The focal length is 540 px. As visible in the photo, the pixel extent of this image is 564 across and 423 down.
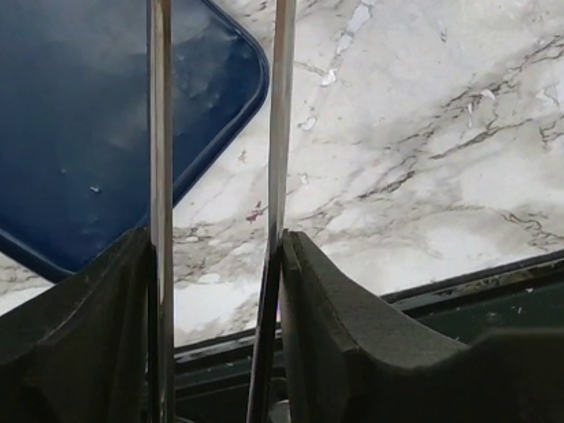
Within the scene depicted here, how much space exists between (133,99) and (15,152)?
0.248ft

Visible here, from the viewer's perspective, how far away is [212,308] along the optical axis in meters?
0.326

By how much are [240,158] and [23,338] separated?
205mm

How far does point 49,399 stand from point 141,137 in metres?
0.217

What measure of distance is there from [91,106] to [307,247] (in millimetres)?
176

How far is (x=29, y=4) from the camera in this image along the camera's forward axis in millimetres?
232

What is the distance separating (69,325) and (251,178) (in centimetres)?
20.2

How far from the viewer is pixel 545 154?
26.4 centimetres

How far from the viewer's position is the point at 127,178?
27.8cm

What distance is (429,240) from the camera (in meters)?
0.293

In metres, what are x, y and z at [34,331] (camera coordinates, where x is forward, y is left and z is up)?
(0.077, 0.036, -0.018)

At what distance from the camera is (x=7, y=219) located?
29.6 cm

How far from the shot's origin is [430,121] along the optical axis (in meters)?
0.258

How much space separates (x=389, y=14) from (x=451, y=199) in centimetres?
10.0

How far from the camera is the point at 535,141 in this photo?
261 millimetres

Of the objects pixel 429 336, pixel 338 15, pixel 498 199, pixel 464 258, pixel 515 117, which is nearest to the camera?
pixel 429 336

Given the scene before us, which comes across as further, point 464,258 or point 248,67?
point 464,258

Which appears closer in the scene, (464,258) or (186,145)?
(186,145)

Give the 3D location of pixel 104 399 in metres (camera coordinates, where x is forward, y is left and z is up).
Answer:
(0.089, 0.029, -0.031)

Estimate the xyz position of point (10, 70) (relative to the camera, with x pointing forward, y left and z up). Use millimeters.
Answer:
(250, 134, 69)

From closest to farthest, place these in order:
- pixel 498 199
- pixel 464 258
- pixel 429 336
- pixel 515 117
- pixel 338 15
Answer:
1. pixel 429 336
2. pixel 338 15
3. pixel 515 117
4. pixel 498 199
5. pixel 464 258

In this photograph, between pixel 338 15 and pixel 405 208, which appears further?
pixel 405 208

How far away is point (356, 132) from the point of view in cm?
26.2
